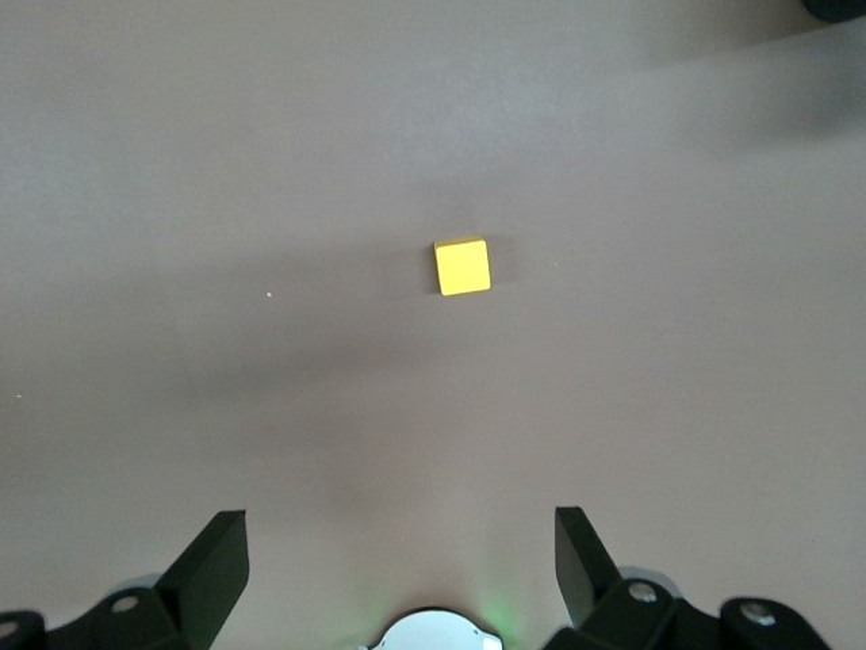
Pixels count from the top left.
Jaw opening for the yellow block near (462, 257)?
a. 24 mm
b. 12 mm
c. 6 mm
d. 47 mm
d
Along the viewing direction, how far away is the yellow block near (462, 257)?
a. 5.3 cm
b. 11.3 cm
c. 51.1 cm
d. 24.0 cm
c
